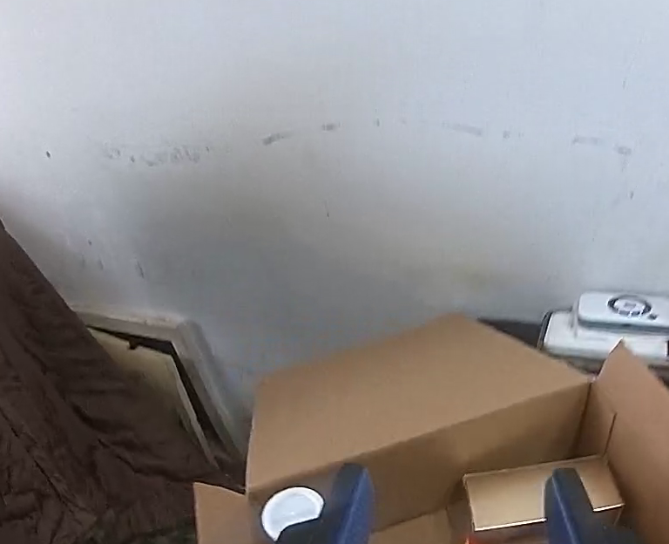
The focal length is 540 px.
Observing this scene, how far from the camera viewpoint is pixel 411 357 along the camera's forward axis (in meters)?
0.456

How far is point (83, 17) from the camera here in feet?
1.876

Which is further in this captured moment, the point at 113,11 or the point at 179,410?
the point at 179,410

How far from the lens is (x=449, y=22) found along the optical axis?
410mm

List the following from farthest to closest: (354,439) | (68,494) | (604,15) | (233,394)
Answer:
(233,394) > (68,494) > (604,15) > (354,439)

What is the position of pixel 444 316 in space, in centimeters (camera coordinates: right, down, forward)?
(11.9, 4.8, 56.8)

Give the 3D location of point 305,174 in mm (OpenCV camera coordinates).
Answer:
(-33, -102, 561)

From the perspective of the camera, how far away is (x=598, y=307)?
1.452 feet

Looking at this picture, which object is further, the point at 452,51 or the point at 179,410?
the point at 179,410

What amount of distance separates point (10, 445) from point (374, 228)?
511 millimetres

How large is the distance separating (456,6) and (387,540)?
1.370 ft

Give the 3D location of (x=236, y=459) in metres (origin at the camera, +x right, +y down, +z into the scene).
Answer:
(-0.193, 0.340, 0.944)

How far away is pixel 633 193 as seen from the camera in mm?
411

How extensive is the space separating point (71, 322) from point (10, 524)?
281 mm

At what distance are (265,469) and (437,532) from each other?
128 mm

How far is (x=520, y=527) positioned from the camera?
0.940ft

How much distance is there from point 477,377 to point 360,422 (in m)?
0.092

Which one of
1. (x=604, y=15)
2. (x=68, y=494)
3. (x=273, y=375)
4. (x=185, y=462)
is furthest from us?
(x=185, y=462)

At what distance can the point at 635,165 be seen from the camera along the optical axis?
1.307ft

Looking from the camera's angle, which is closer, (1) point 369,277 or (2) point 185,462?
(1) point 369,277

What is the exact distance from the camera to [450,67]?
1.416ft

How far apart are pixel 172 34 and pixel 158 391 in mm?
569

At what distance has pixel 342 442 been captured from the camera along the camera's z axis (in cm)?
32.0
